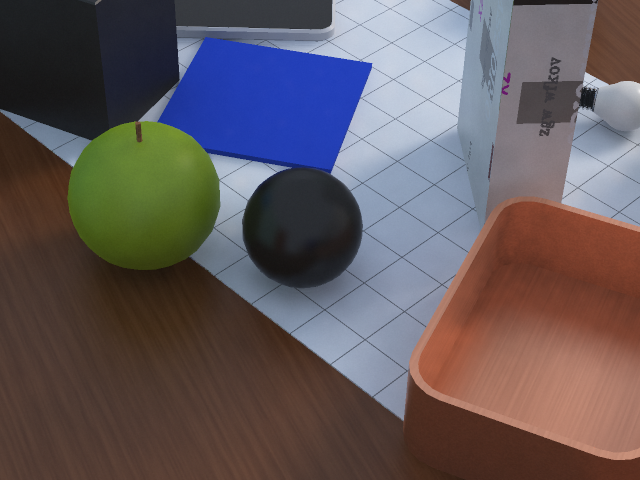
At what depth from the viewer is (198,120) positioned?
726 mm

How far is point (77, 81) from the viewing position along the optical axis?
0.691m

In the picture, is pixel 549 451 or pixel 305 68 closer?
pixel 549 451

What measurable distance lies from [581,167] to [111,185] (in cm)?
25.7

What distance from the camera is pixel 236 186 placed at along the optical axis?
690mm

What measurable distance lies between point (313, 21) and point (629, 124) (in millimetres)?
199

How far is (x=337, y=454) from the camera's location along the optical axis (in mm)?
562

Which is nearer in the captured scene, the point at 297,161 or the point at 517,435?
the point at 517,435

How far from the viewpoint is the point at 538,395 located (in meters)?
0.583

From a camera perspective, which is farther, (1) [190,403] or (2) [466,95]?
(2) [466,95]

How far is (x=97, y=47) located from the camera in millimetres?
669

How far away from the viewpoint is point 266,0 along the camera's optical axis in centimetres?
80.7

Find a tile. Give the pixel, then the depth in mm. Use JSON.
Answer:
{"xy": [267, 103], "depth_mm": 738}

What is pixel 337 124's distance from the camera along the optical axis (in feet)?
2.379

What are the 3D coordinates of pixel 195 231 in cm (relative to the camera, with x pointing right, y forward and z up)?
(-5.8, 61.4, 0.4)

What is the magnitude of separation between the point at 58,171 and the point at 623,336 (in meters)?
0.301

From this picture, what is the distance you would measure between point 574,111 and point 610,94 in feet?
0.369

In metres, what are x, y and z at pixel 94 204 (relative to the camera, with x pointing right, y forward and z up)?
(-0.102, 0.602, 0.016)
